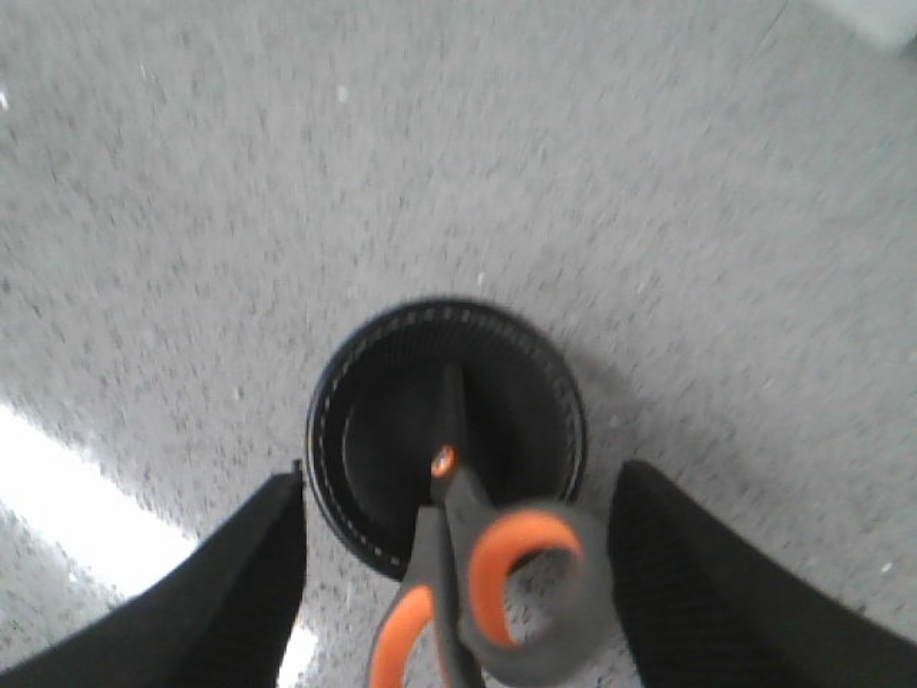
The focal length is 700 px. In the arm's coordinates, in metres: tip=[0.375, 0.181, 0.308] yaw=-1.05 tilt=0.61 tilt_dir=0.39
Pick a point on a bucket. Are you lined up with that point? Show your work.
Bucket: at (360, 430)
Going straight down, the gripper lands at: (450, 516)
Gap right in the picture: about -0.024 m
Gap up in the picture: about 0.028 m
Picture right, in the arm's axes = (cos(yaw), sin(yaw)) = (cos(-1.05), sin(-1.05)) = (0.498, -0.867)
Picture up, in the arm's axes = (-sin(yaw), cos(yaw)) = (0.867, 0.498)
Move = gap right * picture right + gap up * picture up = -0.024 * (0.498, -0.867) + 0.028 * (0.867, 0.498) = (0.012, 0.035) m
Goal = tip + move = (0.375, 0.181) + (0.012, 0.035) = (0.387, 0.216) m
Distance to move = sqrt(0.012^2 + 0.035^2) = 0.037 m
Lined up (within 0.02 m)? 0.037 >= 0.02, so no
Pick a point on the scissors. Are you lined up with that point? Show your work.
Scissors: at (495, 588)
Going straight down, the gripper lands at: (450, 516)
Gap right in the picture: about 0.007 m
Gap up in the picture: about -0.013 m
Picture right, in the arm's axes = (cos(yaw), sin(yaw)) = (cos(-1.05), sin(-1.05)) = (0.498, -0.867)
Picture up, in the arm's axes = (-sin(yaw), cos(yaw)) = (0.867, 0.498)
Move = gap right * picture right + gap up * picture up = 0.007 * (0.498, -0.867) + (-0.013) * (0.867, 0.498) = (-0.008, -0.013) m
Goal = tip + move = (0.375, 0.181) + (-0.008, -0.013) = (0.367, 0.168) m
Distance to move = sqrt((-0.008)^2 + (-0.013)^2) = 0.015 m
Lined up (within 0.02 m)? 0.015 < 0.02, so yes
